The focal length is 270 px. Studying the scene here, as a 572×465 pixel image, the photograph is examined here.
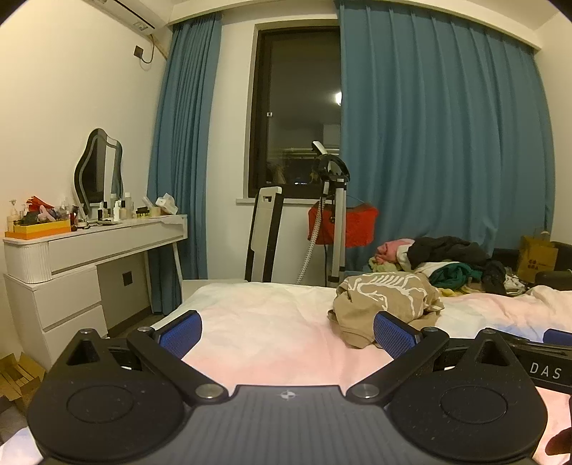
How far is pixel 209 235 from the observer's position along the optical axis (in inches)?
76.44

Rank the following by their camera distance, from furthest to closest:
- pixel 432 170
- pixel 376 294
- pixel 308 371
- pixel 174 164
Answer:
pixel 174 164, pixel 432 170, pixel 376 294, pixel 308 371

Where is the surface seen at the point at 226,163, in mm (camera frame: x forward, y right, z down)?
(1830, -447, -623)

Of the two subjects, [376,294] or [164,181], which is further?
[164,181]

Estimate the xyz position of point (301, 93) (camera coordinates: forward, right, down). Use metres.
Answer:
(1.759, 0.095, -1.164)

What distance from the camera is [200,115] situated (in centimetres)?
169.6

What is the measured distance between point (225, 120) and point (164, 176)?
612 millimetres

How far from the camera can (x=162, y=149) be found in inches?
69.00

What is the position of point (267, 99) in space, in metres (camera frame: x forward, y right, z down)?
(1.814, -0.156, -1.142)

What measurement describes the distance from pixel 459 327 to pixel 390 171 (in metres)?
1.276

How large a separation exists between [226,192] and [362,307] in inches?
63.43

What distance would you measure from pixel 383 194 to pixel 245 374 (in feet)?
4.921

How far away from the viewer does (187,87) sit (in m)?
1.649

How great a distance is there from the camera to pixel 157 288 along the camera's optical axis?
189.7cm

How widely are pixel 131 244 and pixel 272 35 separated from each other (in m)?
1.934

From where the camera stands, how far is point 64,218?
898mm

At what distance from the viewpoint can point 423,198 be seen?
154.4 centimetres

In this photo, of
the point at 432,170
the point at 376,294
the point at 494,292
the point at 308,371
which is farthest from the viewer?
the point at 432,170

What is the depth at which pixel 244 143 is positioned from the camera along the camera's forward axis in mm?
1790

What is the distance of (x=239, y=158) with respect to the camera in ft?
5.954

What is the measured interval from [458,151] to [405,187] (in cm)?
46.9

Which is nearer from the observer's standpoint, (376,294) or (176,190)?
(376,294)

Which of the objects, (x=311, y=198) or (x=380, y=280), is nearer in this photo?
(x=380, y=280)
